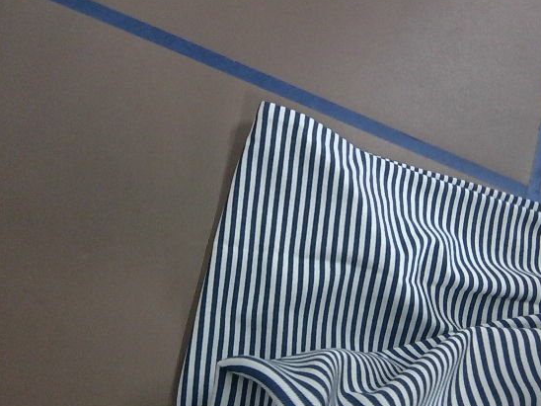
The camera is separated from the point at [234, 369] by 22.6 cm.
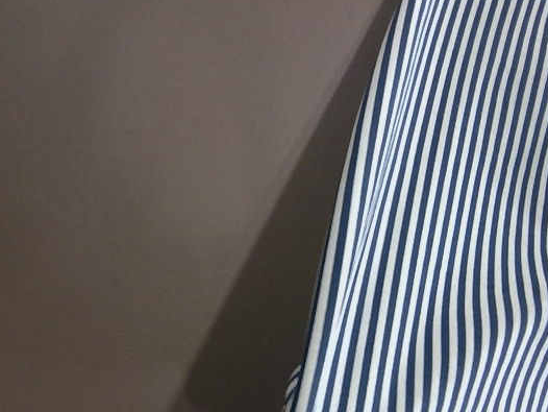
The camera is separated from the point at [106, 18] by 22.2 cm.
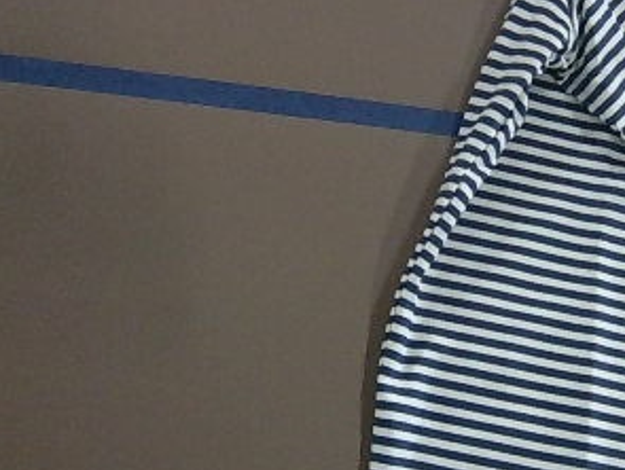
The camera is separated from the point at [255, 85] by 37.7 cm.
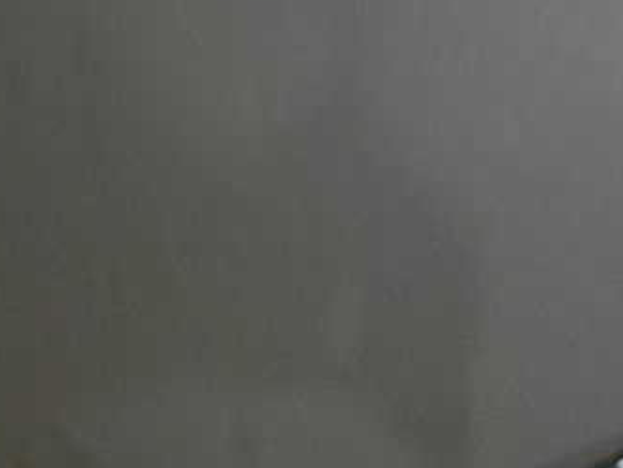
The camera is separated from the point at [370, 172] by 19.5 cm.
